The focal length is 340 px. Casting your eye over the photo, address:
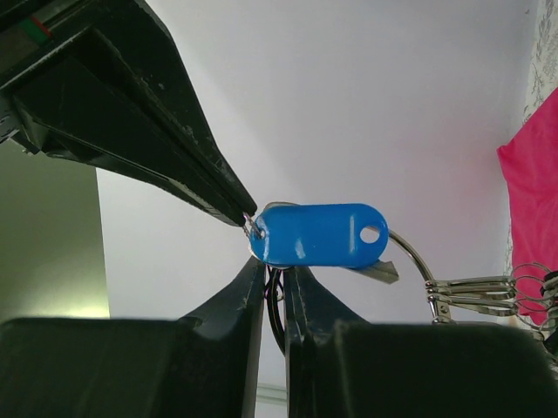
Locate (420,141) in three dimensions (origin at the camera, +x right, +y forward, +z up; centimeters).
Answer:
(27.3, 65.9, 14.2)

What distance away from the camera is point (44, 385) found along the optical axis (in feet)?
0.097

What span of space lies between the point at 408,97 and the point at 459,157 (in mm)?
152

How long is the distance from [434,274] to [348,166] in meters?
0.291

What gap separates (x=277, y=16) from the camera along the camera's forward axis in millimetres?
665

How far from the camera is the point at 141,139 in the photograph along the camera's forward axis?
10.6 cm

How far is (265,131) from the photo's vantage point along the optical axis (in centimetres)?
72.0

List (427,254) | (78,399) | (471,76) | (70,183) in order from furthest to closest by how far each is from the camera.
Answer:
(70,183)
(427,254)
(471,76)
(78,399)

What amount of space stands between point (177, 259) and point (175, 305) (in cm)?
12.7

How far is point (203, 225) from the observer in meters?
0.793

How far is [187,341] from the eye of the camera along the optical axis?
32mm

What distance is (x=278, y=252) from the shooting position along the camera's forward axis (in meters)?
0.101

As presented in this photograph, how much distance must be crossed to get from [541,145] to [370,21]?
0.369 metres

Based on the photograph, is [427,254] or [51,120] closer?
[51,120]

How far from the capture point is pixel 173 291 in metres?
0.854

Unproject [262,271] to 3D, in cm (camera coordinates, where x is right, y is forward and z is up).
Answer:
(-0.6, 11.5, -2.0)

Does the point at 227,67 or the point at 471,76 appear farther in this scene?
the point at 227,67

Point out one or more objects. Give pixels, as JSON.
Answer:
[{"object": "blue key", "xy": [318, 236]}]
